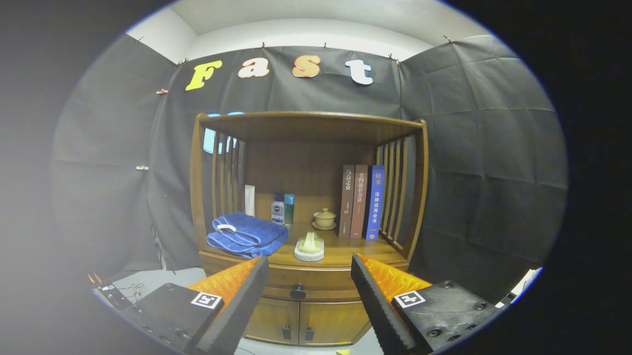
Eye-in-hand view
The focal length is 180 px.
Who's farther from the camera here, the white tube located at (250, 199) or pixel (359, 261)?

the white tube located at (250, 199)

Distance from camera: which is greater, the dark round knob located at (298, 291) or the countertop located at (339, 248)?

the countertop

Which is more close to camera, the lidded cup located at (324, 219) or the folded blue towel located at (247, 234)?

the folded blue towel

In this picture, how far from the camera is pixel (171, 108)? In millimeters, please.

916 mm

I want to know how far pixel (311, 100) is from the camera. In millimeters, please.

1062 mm

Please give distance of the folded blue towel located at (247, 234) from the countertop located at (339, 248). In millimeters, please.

253 mm

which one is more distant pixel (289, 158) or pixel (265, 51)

pixel (265, 51)

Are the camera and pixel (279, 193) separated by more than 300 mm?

yep

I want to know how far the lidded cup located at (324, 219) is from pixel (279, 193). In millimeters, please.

199 mm

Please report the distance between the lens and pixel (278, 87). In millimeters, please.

1040 mm

